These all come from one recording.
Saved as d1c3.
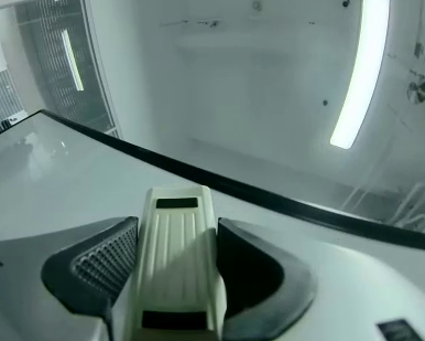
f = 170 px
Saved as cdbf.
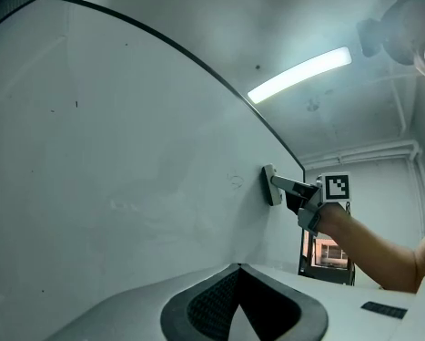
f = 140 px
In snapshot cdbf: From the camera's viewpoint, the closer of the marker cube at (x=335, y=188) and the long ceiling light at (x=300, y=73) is the marker cube.
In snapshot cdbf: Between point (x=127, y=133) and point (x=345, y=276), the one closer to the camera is point (x=127, y=133).
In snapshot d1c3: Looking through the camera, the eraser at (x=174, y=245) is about 0.10 m away.
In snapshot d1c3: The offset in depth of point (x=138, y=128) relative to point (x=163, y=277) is 1.70 m.
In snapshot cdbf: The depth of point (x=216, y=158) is 0.30 m.
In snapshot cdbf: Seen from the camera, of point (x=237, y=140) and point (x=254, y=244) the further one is point (x=237, y=140).
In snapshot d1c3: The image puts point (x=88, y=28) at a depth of 0.78 m.
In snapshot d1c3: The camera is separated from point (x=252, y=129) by 2.40 m.
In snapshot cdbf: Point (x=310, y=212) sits 0.26 m from the camera.
